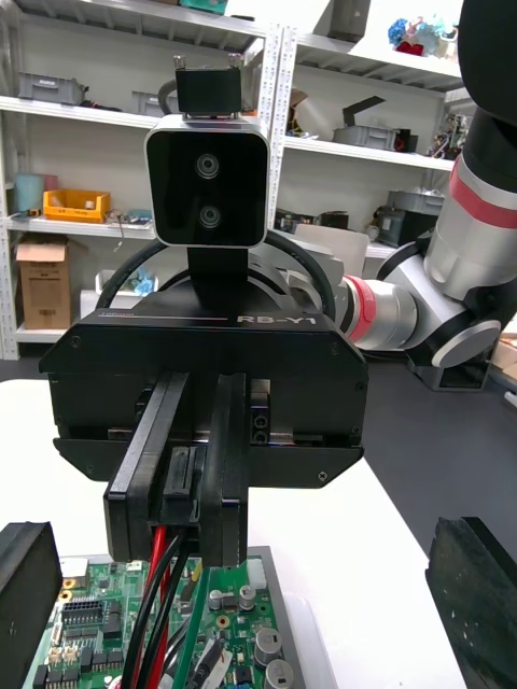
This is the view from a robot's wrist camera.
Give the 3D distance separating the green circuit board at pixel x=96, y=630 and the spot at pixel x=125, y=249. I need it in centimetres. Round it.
267
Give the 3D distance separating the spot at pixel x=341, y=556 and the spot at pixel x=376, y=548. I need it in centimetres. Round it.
6
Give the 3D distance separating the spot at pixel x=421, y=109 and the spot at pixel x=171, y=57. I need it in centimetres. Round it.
161
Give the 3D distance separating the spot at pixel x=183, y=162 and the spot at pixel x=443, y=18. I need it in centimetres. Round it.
308
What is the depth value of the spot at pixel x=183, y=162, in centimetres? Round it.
14
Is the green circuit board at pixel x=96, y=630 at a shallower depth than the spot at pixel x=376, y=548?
Yes.
